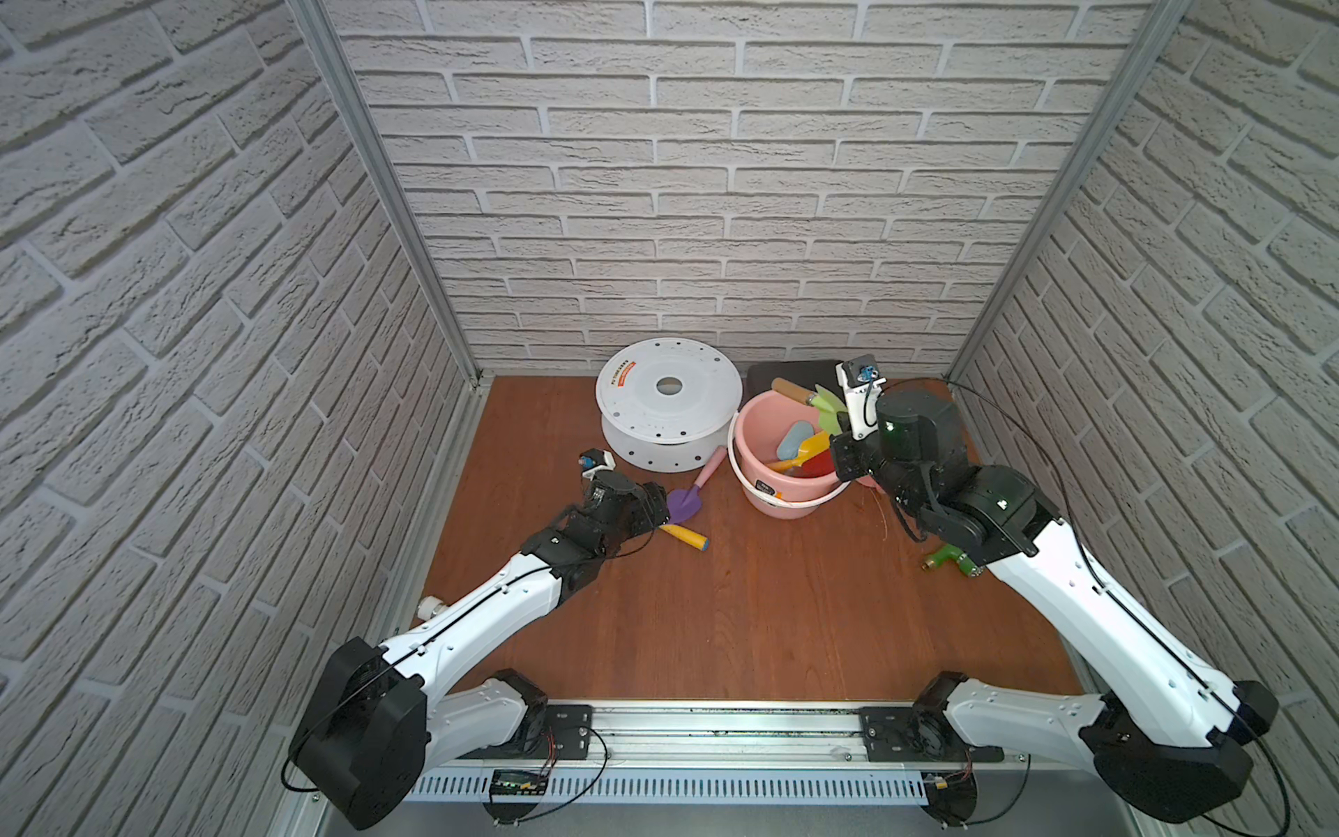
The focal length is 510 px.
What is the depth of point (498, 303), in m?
1.11
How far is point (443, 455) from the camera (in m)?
1.13
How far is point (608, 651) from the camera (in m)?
0.83
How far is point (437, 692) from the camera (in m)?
0.44
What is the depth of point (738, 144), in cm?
85.5
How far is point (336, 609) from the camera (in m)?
0.80
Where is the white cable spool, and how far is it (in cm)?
(664, 406), 104.6 cm
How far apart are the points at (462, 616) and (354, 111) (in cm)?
80.3
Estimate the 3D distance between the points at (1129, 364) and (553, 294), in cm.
103.6
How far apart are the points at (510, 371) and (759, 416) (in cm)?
67.0
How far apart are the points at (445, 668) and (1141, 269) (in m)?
1.04
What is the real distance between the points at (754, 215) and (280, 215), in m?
0.73
